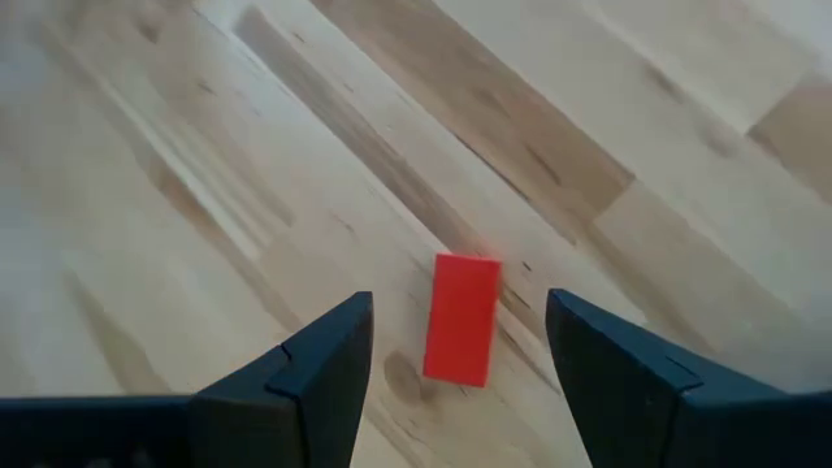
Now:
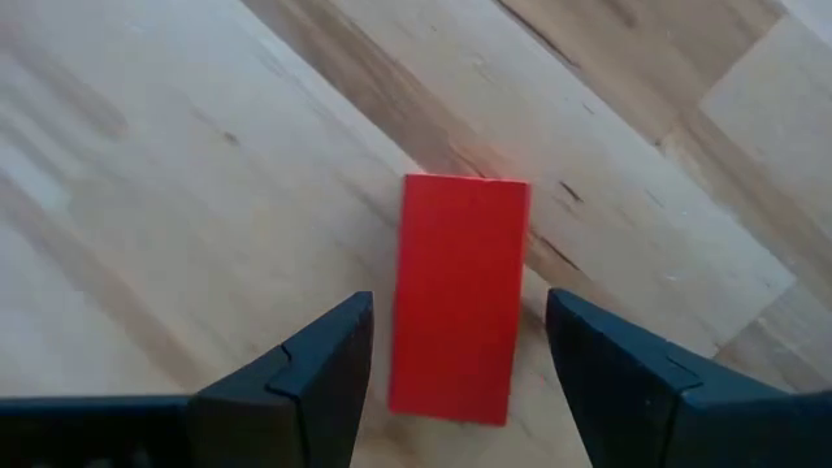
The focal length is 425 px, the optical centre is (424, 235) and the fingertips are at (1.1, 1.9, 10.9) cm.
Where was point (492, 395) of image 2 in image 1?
[477, 370]
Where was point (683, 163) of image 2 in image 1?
[588, 255]
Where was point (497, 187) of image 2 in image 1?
[482, 263]
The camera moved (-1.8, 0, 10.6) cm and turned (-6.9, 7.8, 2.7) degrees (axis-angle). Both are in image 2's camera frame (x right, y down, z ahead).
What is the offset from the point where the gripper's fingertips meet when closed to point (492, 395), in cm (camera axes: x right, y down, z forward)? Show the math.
In image 1: (477, 370)
Lens distortion: small
With the camera's turn undone = (477, 370) rotated by (6.9, -7.8, -2.7) degrees = (423, 313)
Shift in y = 313 - 395 = -82 px
Pixels from centre = 313 - 235 = 78 px
Depth = (focal length * move down - pixels from centre * move ahead) / shift = (425 * 0 - 78 * 10.6) / (-82) = (0 - 826.8) / (-82) = -826.8 / (-82) = 10.1 cm
Right of the camera = (x - centre x) * depth / focal length = (492 - 424) * 10.1 / 425 = 1.6 cm
Down from the camera = (y - centre y) * depth / focal length = (395 - 235) * 10.1 / 425 = 3.8 cm
Offset = (right, down, depth) - fingertips = (1.6, 3.8, 10.1) - (1.1, 1.9, 10.9) = (0.5, 1.9, -0.8) cm
If I closed now, would that point be between the fingertips? maybe
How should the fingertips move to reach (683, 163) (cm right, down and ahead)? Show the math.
In image 1: (588, 255)
Lens distortion: small
With the camera's turn undone = (588, 255) rotated by (6.9, -7.8, -2.7) degrees = (524, 198)
Shift in x = 524 - 683 = -159 px
Pixels from centre = 524 - 424 = 100 px
Depth = (focal length * move right - pixels from centre * move ahead) / shift = (425 * (-1.8) - 100 * 10.6) / (-159) = (-765 - 1060) / (-159) = -1825 / (-159) = 11.5 cm
Right of the camera = (x - centre x) * depth / focal length = (683 - 424) * 11.5 / 425 = 7.0 cm
Down from the camera = (y - centre y) * depth / focal length = (163 - 235) * 11.5 / 425 = -1.9 cm
Offset = (right, down, depth) - fingertips = (7.0, -1.9, 11.5) - (1.1, 1.9, 10.9) = (5.9, -3.8, 0.6) cm
If I closed now, would that point be between the fingertips? no
